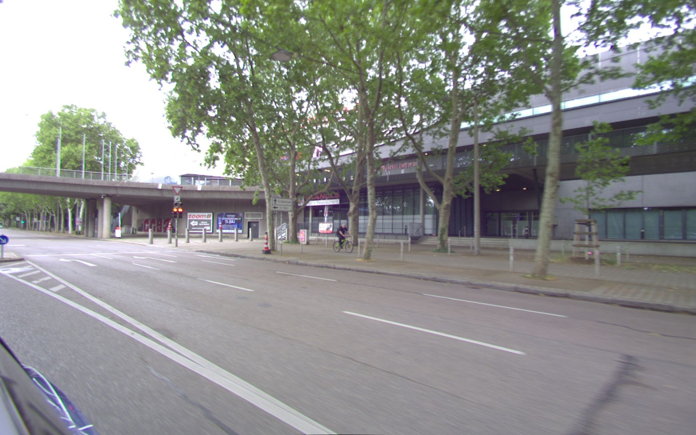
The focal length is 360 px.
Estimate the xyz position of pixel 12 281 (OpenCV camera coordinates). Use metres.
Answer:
(-9.42, 1.82, 10.32)

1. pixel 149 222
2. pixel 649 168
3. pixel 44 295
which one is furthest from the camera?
pixel 149 222

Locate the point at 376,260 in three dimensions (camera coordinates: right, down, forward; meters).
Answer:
(1.75, 2.20, 18.50)

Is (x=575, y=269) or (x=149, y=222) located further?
(x=149, y=222)

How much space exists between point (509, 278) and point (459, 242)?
17008mm

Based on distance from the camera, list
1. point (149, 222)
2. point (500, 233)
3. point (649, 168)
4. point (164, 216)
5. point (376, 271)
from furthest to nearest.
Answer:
point (149, 222) → point (164, 216) → point (500, 233) → point (649, 168) → point (376, 271)

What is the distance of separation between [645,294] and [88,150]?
67767mm

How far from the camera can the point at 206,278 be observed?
11854 millimetres

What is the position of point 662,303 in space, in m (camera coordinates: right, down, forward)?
(7.34, 1.95, 8.30)

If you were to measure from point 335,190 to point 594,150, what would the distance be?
24848 millimetres

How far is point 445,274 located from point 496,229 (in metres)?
26.8

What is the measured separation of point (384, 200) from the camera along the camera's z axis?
37942 mm

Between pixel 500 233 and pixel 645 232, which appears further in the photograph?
pixel 500 233

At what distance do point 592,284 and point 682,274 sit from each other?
5.24m

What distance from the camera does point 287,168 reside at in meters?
36.1

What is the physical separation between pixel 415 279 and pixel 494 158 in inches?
542

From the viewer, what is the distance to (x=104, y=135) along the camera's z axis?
57567 millimetres

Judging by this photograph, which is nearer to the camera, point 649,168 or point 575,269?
point 575,269

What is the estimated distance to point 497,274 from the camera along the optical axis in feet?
44.2

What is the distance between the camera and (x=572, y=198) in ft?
107

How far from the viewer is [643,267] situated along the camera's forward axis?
15.3 metres

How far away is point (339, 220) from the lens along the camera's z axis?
42.1 m

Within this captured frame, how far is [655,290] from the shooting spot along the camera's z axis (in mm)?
10022
